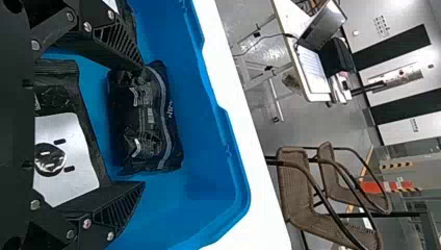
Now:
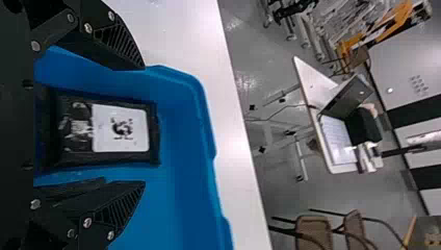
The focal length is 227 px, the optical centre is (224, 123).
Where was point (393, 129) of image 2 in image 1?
[357, 71]
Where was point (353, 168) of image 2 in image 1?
[327, 98]
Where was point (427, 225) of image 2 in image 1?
[382, 153]
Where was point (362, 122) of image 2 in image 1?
[336, 51]
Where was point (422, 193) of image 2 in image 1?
[379, 127]
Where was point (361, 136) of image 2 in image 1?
[334, 67]
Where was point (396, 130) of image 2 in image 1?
[360, 72]
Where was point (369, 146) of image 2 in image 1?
[340, 79]
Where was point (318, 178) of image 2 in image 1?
[292, 119]
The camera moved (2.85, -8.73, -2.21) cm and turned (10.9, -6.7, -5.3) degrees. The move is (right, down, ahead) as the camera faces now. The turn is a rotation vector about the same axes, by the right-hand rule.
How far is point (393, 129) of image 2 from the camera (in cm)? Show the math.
In image 1: (357, 71)
Lens distortion: small
Corrected for the turn = (357, 71) rotated by (-10.9, 6.7, 5.3) degrees = (395, 127)
Parallax in x = 395 - 393 = 2 px, too small to triangulate
Depth: about 844.9 cm
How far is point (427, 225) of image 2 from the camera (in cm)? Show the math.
In image 1: (382, 153)
Lens distortion: small
Corrected for the turn = (382, 153) rotated by (-10.9, 6.7, 5.3) degrees = (429, 223)
Parallax in x = 429 - 427 = 2 px, too small to triangulate
Depth: about 698.8 cm
